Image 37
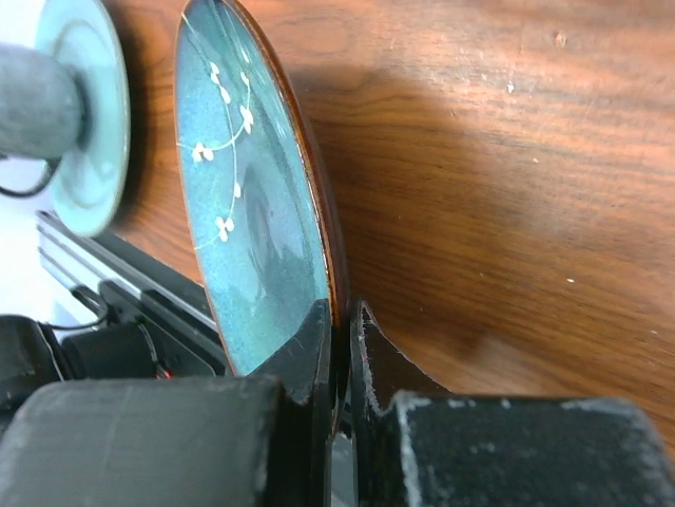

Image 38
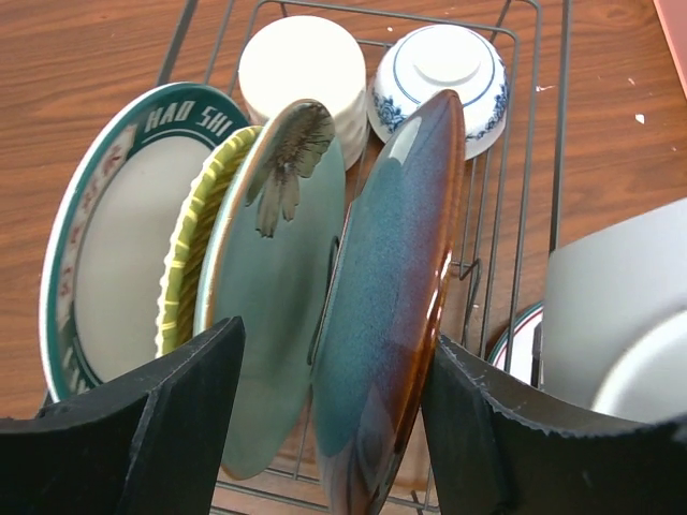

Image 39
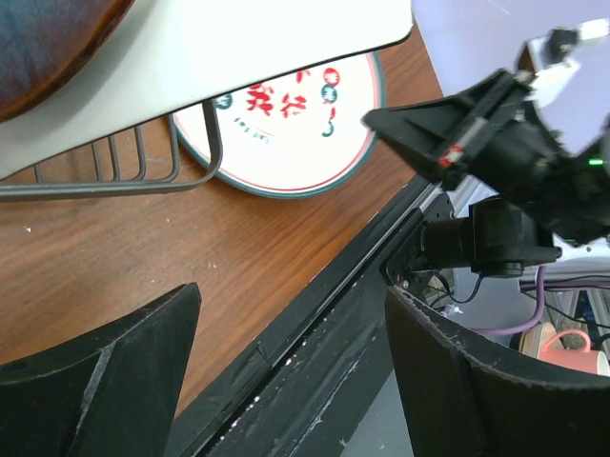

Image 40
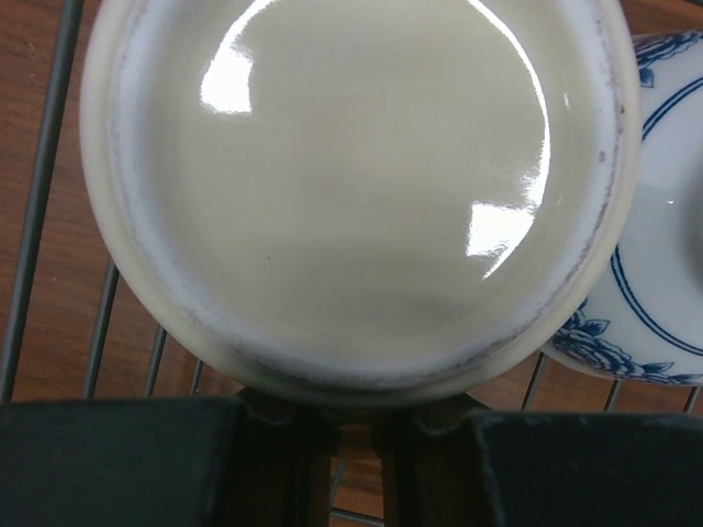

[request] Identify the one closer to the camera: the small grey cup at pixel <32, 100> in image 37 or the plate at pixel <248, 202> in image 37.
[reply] the plate
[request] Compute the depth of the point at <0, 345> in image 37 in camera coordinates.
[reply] 0.26m
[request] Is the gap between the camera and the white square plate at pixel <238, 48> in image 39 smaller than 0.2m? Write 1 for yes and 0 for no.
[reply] 1
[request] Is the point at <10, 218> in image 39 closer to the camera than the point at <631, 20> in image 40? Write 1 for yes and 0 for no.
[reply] 0
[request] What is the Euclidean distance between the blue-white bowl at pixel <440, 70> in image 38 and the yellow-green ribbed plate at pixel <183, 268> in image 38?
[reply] 0.23m
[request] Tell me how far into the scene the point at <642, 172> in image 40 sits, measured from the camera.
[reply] 0.10m
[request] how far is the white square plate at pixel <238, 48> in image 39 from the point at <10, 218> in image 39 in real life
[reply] 0.18m
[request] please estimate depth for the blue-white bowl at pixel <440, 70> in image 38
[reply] 0.29m
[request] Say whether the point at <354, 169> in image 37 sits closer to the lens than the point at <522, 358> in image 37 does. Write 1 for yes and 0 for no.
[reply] 0
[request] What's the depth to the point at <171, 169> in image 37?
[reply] 0.32m
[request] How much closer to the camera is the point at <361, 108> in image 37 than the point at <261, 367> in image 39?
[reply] 0.10m
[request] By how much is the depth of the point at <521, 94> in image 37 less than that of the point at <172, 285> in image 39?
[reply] 0.11m
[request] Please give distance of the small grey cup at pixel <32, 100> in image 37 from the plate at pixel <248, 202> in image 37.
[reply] 0.26m
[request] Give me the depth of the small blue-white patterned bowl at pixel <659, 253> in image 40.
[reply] 0.10m
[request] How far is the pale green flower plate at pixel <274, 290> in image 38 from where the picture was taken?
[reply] 0.22m
